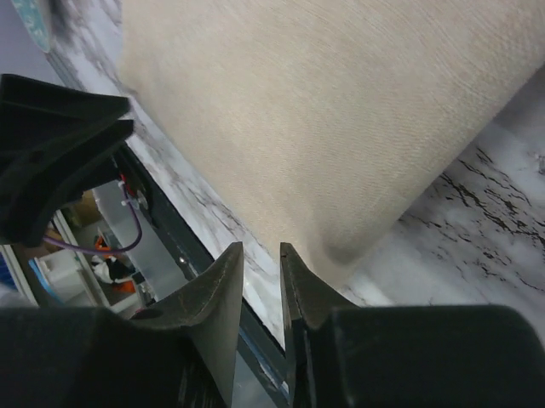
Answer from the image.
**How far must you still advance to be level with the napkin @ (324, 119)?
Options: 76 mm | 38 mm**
38 mm

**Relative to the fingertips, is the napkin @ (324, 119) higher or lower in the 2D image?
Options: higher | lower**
higher

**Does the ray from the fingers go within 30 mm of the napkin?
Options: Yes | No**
No

